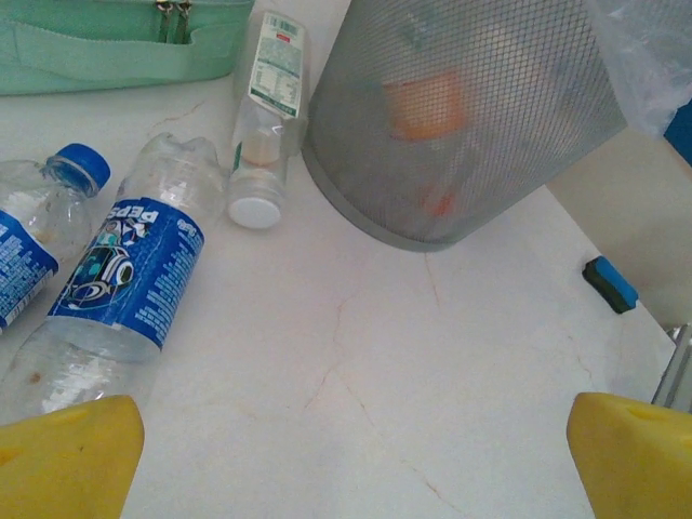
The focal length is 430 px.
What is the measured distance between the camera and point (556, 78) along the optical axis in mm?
231

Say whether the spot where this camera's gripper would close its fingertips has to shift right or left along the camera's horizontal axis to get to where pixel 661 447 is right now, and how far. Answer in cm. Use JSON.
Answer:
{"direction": "right", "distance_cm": 4.9}

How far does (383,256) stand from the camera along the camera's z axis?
38.5cm

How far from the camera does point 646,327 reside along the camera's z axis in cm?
53.3

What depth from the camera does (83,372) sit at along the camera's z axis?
0.195 meters

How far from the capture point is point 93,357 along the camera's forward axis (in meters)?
0.200

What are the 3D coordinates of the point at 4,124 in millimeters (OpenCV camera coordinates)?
(-232, -91, 286)

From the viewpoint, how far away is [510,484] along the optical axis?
32.8 cm

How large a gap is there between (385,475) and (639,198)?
533 millimetres

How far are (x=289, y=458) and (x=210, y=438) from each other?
5.1 cm

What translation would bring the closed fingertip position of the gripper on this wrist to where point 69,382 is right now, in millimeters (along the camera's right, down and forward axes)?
(-126, 20, 95)

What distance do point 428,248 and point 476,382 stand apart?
5.03 inches

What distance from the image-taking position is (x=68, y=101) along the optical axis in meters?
0.317

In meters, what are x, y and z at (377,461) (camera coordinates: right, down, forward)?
(0.021, 0.138, 0.290)

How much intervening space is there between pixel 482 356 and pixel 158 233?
288mm

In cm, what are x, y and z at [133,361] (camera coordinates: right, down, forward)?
(-10.9, 5.3, 21.6)

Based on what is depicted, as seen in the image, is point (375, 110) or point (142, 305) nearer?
point (142, 305)

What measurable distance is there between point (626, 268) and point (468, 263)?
34.5 centimetres

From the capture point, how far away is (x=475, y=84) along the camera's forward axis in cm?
25.4

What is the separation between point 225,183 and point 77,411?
0.259 m

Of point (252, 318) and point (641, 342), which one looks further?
point (641, 342)

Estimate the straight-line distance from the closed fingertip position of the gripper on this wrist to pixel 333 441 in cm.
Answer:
20.8

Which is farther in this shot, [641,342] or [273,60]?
[641,342]

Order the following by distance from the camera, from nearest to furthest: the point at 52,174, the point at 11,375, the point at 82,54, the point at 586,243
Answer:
the point at 11,375, the point at 52,174, the point at 82,54, the point at 586,243

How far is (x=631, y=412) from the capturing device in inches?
3.11

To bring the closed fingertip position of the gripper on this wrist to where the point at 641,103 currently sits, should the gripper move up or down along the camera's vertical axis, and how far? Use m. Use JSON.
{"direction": "up", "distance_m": 0.114}

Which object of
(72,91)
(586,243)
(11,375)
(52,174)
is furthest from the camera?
(586,243)
